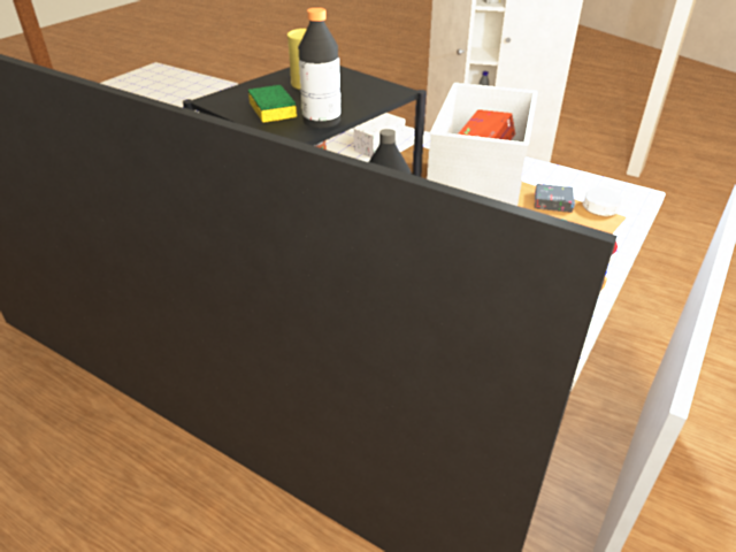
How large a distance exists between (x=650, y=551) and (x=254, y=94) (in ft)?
4.55

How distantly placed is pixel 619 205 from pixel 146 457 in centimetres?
139.4

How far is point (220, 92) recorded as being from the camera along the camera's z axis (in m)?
1.25

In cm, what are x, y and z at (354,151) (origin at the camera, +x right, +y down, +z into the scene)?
(-3.7, -34.7, 168.9)

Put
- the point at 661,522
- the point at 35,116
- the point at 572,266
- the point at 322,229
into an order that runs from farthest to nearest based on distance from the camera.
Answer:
the point at 661,522
the point at 35,116
the point at 322,229
the point at 572,266

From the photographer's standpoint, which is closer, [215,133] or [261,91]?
[215,133]

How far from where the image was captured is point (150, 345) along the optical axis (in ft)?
5.16

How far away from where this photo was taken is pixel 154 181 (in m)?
1.17

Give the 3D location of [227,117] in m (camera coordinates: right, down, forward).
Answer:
(-0.267, -0.300, 1.153)

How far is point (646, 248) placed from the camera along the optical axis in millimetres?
2464

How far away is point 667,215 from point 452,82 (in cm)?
111.3

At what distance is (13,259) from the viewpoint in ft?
5.81

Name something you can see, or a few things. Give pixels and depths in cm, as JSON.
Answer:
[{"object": "box", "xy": [370, 133], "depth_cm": 162.0}, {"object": "bottle", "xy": [319, 73], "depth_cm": 105.5}, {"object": "sponge", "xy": [271, 104], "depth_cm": 113.4}]

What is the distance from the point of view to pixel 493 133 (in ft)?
4.55

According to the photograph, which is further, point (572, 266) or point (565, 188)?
point (565, 188)

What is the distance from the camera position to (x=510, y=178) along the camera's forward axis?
1.28m

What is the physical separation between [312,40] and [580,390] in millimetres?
1351

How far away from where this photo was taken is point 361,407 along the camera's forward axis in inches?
46.93
